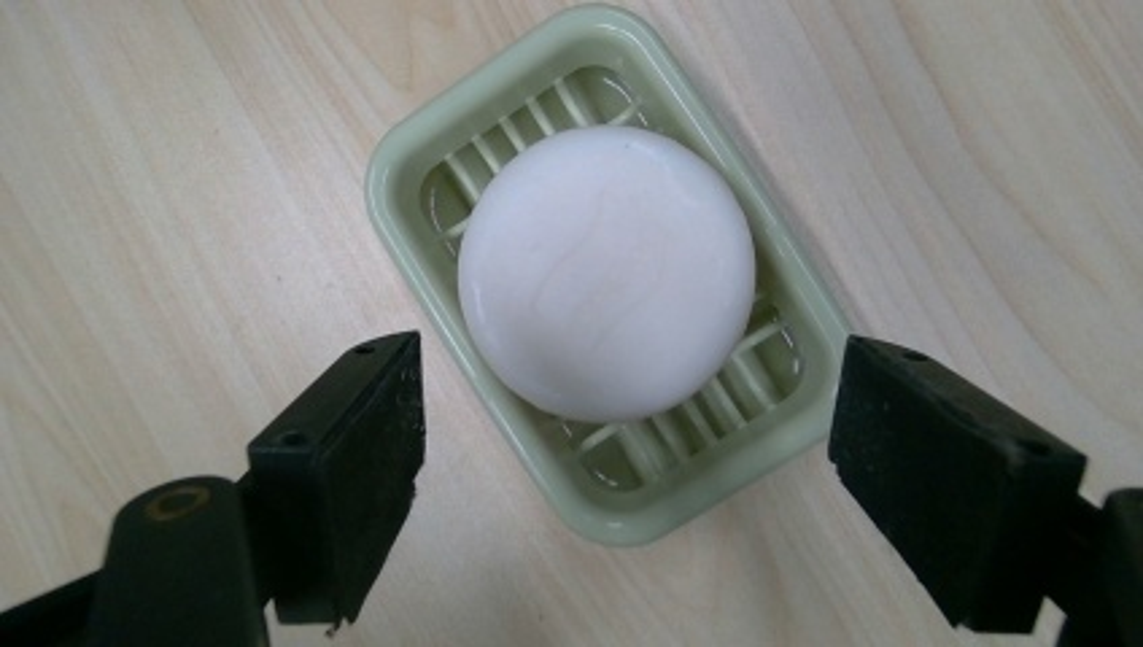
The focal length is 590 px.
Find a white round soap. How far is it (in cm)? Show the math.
Position in the image: (607, 270)
Edges: (459, 273), (756, 273)
Size in the image = 756 - 459 = 297 px
Physical size ≈ 6.4 cm
Depth = focal length · physical size / size in the image = 590 · 6.4 / 297 = 12.7 cm
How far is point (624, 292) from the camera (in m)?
0.124
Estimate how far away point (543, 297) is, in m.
0.125
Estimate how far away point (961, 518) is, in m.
0.070
